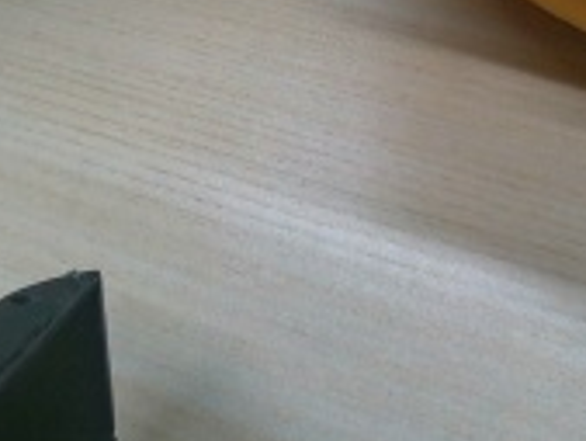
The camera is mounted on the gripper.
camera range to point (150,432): 0.109 m
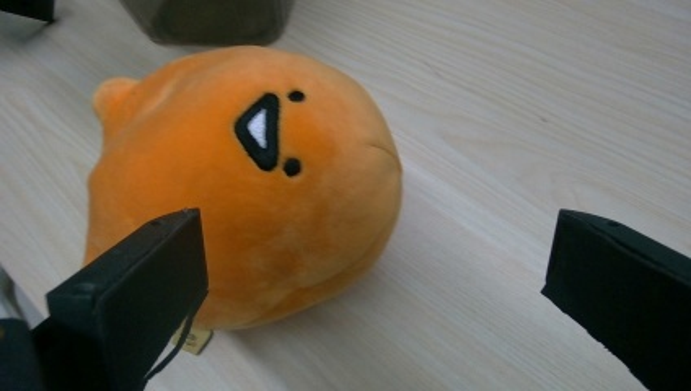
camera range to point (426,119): 0.256 m
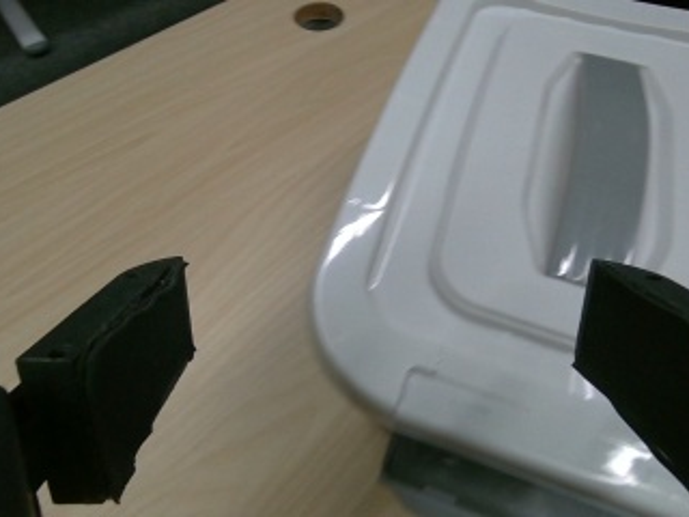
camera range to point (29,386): 0.061 m
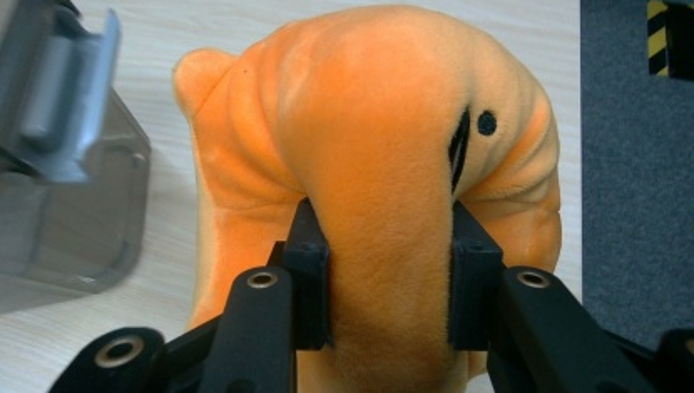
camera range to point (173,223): 0.248 m
